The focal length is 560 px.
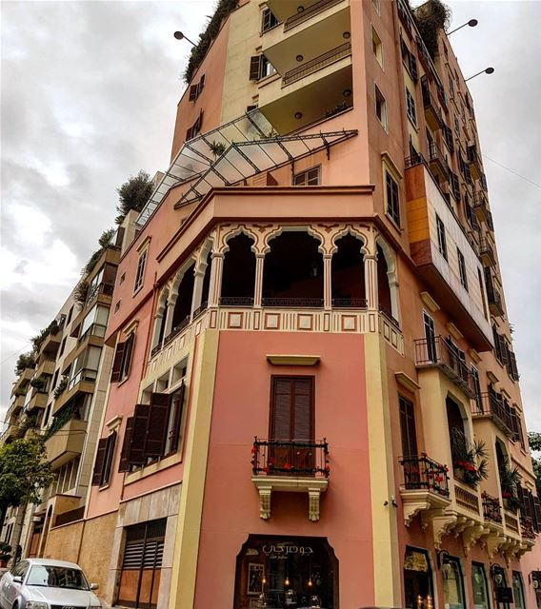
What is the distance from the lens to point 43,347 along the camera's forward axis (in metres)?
46.6

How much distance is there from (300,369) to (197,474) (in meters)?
3.87

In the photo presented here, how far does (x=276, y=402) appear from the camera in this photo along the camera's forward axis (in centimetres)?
1507

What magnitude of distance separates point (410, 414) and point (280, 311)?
5.02 meters

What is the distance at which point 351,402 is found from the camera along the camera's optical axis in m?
14.8

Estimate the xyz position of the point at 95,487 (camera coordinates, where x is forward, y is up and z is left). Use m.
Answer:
(22.02, -7.21, 6.87)

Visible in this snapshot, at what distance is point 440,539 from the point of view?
15.8 m

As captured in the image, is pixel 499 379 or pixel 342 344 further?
pixel 499 379

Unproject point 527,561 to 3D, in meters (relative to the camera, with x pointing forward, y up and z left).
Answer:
(26.06, -11.99, -11.95)

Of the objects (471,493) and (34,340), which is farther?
(34,340)

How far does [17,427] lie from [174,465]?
1506 inches

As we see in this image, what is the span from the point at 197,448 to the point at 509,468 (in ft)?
47.6

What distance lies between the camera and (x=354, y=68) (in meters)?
20.5

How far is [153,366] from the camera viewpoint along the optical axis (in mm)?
19594

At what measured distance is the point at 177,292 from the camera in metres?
20.1

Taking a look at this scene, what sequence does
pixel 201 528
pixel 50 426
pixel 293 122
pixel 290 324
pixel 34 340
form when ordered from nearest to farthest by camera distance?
pixel 201 528 < pixel 290 324 < pixel 293 122 < pixel 50 426 < pixel 34 340

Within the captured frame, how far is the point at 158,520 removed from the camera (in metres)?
15.8

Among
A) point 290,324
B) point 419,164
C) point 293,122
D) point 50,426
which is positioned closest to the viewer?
point 290,324

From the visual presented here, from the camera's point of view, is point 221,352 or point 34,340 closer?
point 221,352

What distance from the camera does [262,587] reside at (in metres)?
13.4

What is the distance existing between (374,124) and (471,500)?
42.5 ft

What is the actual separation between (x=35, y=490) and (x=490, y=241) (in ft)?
99.1

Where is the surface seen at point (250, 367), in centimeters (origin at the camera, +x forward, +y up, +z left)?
(1548, -175, 54)
